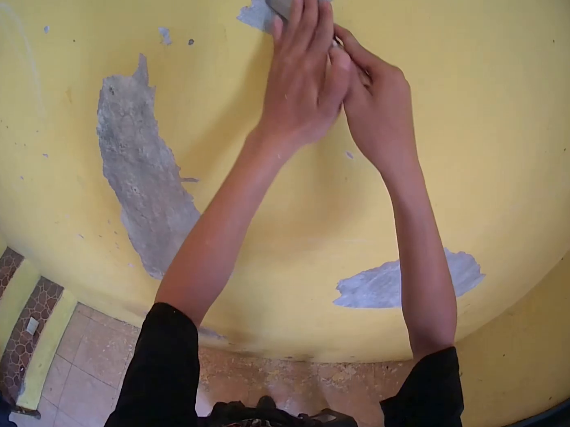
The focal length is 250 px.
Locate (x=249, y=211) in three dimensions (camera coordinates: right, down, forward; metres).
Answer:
(-0.038, -0.002, 0.266)

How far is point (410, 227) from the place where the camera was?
215mm

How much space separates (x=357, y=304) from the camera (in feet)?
2.40

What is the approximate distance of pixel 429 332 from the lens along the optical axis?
0.24 meters

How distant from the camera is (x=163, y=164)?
0.40 meters

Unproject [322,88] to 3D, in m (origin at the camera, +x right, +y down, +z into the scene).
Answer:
(0.035, -0.109, 0.200)

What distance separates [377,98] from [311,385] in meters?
1.60

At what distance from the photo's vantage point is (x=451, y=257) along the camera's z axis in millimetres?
516

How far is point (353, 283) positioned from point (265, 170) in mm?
505

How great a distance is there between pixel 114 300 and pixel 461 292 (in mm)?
1630

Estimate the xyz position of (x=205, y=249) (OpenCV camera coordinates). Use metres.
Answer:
(-0.085, 0.039, 0.258)

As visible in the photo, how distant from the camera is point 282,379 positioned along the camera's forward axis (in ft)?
4.18

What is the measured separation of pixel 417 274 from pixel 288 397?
56.11 inches

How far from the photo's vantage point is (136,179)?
43.0 cm

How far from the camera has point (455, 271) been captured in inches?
22.40

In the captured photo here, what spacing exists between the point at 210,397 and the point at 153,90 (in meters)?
1.58

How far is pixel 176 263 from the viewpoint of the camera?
271 millimetres
